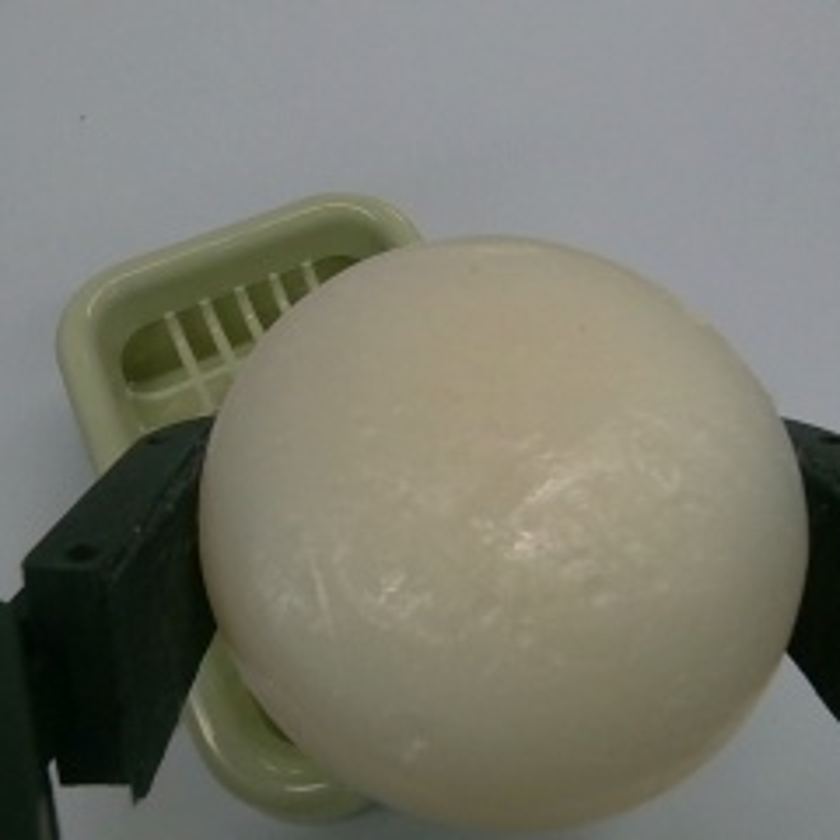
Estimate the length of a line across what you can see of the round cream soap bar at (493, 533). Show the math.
Actual span ≈ 6.1 cm
Edges: (201, 533), (803, 533)
Span in pixels = 803 − 201 = 602 px
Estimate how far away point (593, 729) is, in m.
0.065
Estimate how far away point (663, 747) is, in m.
0.067
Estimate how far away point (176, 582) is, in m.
0.078
